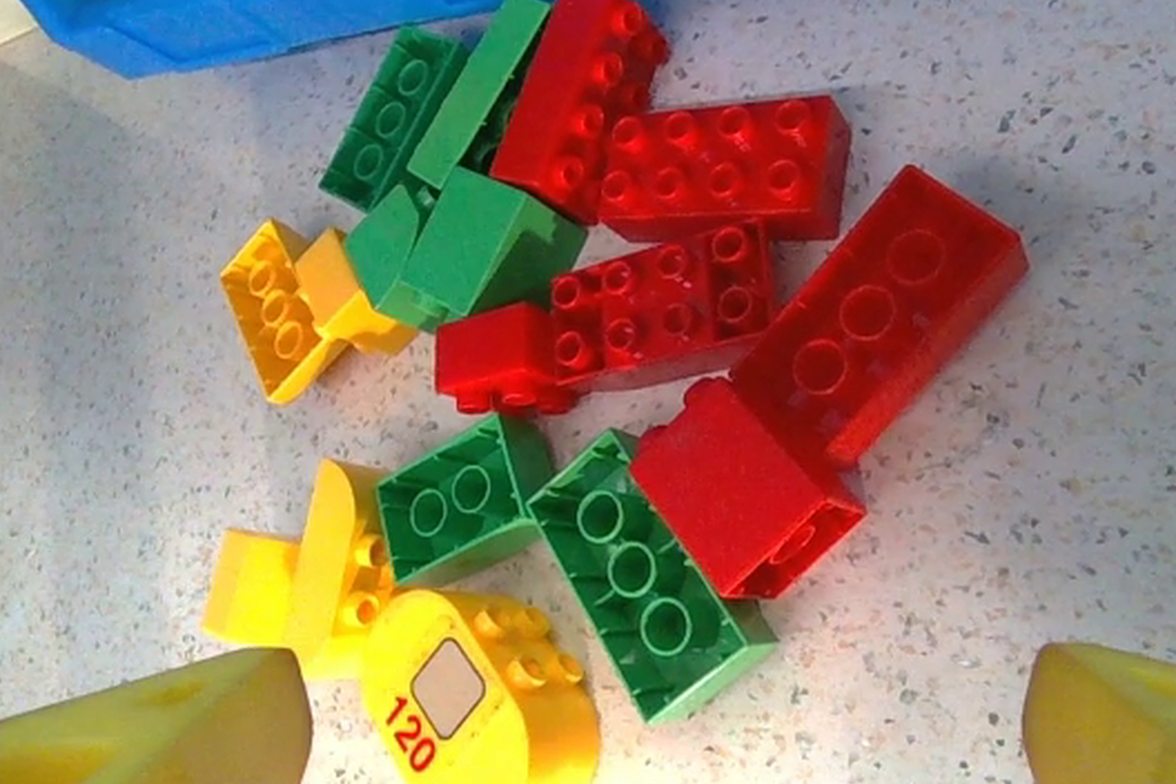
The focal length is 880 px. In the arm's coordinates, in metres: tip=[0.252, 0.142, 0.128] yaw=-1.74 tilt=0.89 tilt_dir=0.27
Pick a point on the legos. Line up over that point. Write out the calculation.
Legos: pixel (649, 337)
Spot straight below the gripper: (917, 670)
Error right in the picture ≈ -0.055 m
Error up in the picture ≈ 0.082 m
Picture right, in the arm's axes = (cos(yaw), sin(yaw)) = (cos(-1.74), sin(-1.74)) = (-0.168, -0.986)
Picture up, in the arm's axes = (-sin(yaw), cos(yaw)) = (0.986, -0.168)
Move = error right * picture right + error up * picture up = -0.055 * (-0.168, -0.986) + 0.082 * (0.986, -0.168) = (0.090, 0.040) m
Goal = tip + move = (0.252, 0.142) + (0.090, 0.040) = (0.342, 0.182) m
Length of the move = sqrt(0.090^2 + 0.040^2) = 0.098 m
Lined up to begin with (within 0.02 m)? 0.098 >= 0.02, so no
